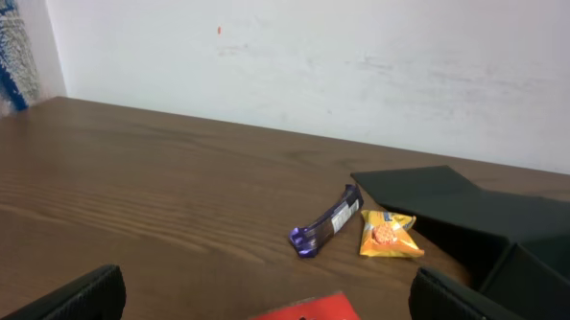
Prompt: Quick sanity check: is the yellow-orange peanut packet at (388,240) closer than 220 mm to the end effector tips? Write 1 for yes and 0 for no.
Response: 0

